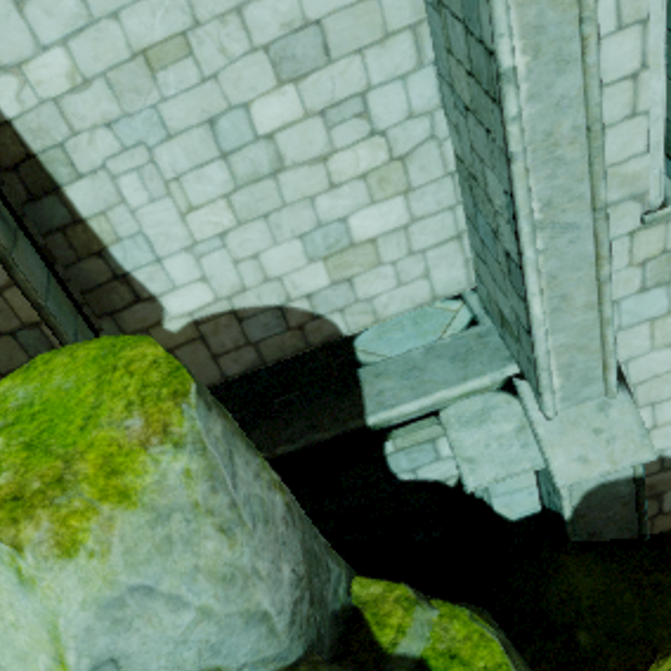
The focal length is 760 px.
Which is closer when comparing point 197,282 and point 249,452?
point 249,452

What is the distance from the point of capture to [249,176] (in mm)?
6564

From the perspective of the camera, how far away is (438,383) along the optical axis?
23.9 ft

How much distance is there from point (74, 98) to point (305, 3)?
186 centimetres

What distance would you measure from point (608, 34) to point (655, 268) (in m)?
2.14

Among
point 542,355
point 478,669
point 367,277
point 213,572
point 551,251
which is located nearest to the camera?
point 213,572

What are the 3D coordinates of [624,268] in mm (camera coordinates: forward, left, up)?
(6798, -2280, 500)

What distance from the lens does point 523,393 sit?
6.96 metres

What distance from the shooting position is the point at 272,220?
22.6 feet

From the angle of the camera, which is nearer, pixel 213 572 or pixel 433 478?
pixel 213 572

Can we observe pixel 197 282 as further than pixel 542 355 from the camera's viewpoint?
Yes

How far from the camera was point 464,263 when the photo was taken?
7.68 metres

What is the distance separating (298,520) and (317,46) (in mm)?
3620

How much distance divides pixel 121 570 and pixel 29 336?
11.1 feet

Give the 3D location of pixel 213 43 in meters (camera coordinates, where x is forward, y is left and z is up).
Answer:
(5.84, 0.95, 2.15)

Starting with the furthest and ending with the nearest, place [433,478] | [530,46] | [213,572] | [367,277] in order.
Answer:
[433,478], [367,277], [530,46], [213,572]

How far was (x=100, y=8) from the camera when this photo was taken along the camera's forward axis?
5477mm

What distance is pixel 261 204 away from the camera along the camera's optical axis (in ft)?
22.2

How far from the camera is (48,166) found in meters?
6.05

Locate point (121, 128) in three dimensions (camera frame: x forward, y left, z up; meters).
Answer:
(6.03, 1.74, 1.63)

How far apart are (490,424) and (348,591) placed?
2469 millimetres

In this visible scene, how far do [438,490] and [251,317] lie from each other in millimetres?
2910

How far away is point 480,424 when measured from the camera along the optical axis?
7.32 meters
